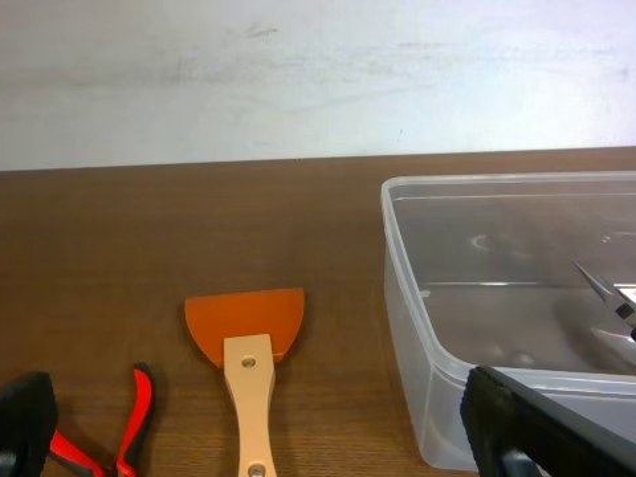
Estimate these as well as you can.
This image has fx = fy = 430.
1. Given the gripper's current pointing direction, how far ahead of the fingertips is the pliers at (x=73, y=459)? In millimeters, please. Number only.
96
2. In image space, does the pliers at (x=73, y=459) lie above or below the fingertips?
below
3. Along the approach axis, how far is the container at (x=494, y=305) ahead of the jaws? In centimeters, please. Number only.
21.5
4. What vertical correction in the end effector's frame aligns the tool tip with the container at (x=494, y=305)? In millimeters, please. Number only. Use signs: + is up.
-127
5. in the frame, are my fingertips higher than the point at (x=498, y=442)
yes
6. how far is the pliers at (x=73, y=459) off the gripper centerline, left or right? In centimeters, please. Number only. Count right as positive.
-10.9
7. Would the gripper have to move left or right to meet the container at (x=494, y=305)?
right
